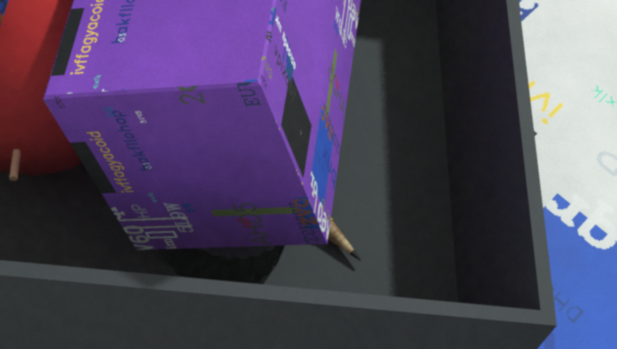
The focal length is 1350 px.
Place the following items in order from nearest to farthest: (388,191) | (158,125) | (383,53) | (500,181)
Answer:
(158,125) < (500,181) < (388,191) < (383,53)

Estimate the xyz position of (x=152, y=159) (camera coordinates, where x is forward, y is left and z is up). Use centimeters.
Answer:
(38.6, 4.5, 0.4)

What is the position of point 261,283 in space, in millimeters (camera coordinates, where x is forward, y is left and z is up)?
(463, 16, -37)

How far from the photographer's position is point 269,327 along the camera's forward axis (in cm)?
39.4

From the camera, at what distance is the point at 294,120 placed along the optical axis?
15.03 inches

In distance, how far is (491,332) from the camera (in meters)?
0.398

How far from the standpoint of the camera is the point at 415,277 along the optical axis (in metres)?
0.478

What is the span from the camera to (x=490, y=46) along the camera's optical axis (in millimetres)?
471

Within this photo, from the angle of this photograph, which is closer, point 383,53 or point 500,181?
point 500,181

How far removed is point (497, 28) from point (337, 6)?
0.207 ft

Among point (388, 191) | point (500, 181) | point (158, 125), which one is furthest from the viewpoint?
point (388, 191)

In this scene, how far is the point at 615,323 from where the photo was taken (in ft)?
1.604

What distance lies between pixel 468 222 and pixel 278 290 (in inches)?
4.51

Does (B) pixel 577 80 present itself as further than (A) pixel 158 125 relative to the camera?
Yes

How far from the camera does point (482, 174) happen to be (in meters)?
0.464

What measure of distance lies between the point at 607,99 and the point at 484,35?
0.090 metres

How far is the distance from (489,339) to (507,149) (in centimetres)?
7.0

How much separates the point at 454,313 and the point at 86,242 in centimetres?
13.7

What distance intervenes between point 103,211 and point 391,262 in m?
0.103

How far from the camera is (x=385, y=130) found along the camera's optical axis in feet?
1.670

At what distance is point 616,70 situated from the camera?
21.81 inches

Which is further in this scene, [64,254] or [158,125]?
[64,254]

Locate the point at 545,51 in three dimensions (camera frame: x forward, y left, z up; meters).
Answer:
(0.551, -0.097, 0.050)
